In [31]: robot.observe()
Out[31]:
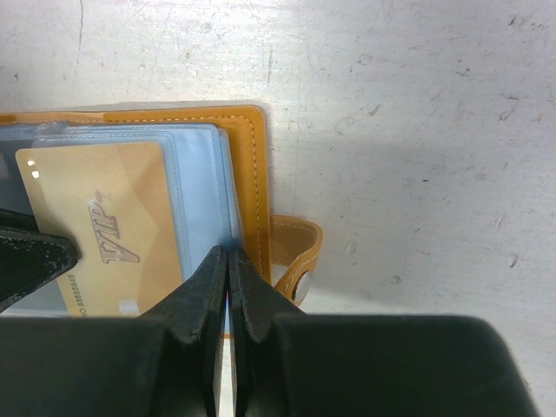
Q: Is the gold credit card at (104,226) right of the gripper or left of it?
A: Left
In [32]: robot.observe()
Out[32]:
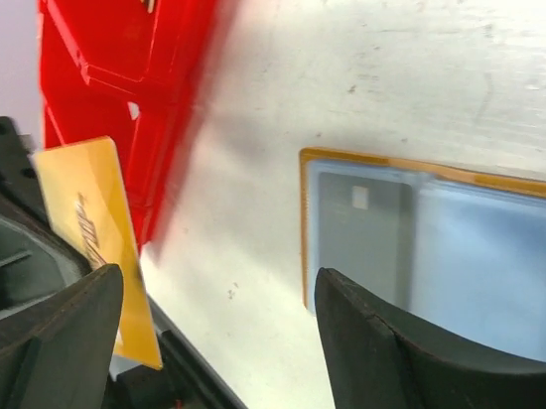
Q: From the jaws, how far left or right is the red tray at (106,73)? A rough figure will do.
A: 8 centimeters to the left
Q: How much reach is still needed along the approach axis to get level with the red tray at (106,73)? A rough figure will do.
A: 19 centimeters
